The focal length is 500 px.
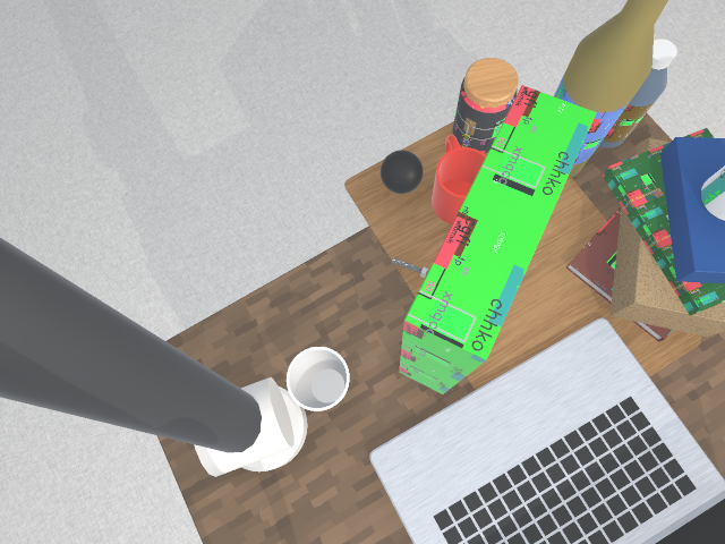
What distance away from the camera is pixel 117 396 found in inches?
10.07

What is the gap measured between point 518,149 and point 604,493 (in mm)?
405

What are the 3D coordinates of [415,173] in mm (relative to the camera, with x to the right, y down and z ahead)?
(67, -125, 640)

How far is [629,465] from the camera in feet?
1.816

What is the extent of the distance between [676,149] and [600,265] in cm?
15.6

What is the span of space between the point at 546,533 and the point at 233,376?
0.396 meters

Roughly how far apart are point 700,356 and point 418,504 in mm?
378

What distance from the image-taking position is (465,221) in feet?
1.146

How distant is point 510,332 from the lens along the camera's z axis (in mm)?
618

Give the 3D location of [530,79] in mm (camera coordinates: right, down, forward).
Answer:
(489, -558, 1461)

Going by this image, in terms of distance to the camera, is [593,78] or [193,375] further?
[593,78]

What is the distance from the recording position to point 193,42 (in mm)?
1574

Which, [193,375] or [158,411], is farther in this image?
[193,375]

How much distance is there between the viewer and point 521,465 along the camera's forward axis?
56.1 centimetres

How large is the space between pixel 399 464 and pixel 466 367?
0.799ft

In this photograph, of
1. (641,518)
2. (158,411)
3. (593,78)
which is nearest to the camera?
(158,411)

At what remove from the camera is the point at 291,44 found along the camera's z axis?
154.9 centimetres

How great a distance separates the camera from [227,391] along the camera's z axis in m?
0.391

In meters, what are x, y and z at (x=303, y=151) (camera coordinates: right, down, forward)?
(-0.169, -0.344, 1.431)

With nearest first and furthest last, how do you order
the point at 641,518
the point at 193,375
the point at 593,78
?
1. the point at 193,375
2. the point at 593,78
3. the point at 641,518

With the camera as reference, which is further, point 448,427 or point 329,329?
point 329,329

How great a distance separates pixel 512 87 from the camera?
58.8 centimetres

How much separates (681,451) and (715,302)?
17.3 cm
